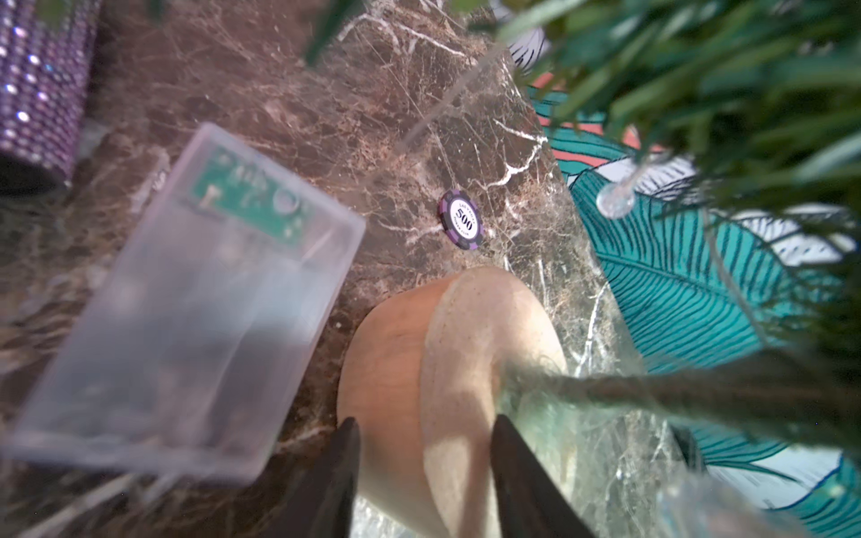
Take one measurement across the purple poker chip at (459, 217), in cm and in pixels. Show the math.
Actual span ≈ 4.0 cm
Opposite edges: (449, 190), (472, 250)
Span in the image = √((472 − 449)² + (250 − 190)²) = 64 px
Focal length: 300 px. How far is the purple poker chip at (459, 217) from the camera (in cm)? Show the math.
Depth = focal length × actual span ÷ span in the image = 300 × 4.0 ÷ 64 = 18.8 cm
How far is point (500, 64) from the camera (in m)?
0.328
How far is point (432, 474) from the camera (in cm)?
7.7
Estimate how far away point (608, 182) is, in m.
0.396
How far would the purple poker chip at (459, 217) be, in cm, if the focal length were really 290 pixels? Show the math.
Depth = focal length × actual span ÷ span in the image = 290 × 4.0 ÷ 64 = 18.1 cm
